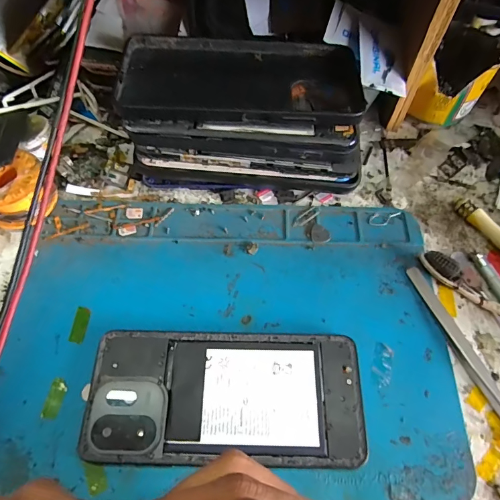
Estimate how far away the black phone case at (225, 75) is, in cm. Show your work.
Opposite edges: (117, 78), (360, 83)
Physical size parallel to the image plane: about 17.2 cm
Size in pixels = sqrt((360 - 117)^2 + (83 - 78)^2) = 243 px
Focal length: about 380 px
Distance = focal length * physical size / size in pixels = 380 * 17.2 / 243 = 26.9 cm
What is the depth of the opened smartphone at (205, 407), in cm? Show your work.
Opposite edges: (86, 396), (362, 402)
Physical size parallel to the image plane: about 16.6 cm
Size in pixels = sqrt((362 - 86)^2 + (402 - 396)^2) = 276 px
Distance = focal length * physical size / size in pixels = 380 * 16.6 / 276 = 22.9 cm
